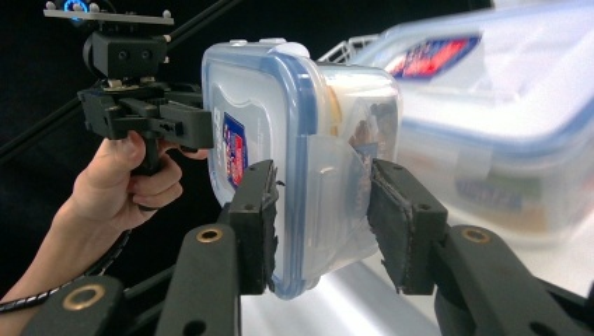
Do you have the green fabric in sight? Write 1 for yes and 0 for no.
0
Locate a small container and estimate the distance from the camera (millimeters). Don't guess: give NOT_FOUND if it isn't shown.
(x=294, y=132), 95 millimeters
